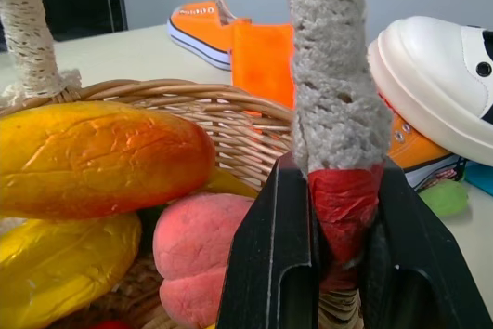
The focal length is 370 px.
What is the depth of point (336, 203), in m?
0.062
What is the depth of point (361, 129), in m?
0.062
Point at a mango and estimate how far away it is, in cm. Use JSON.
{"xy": [79, 160], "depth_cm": 14.1}
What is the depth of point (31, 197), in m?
0.136
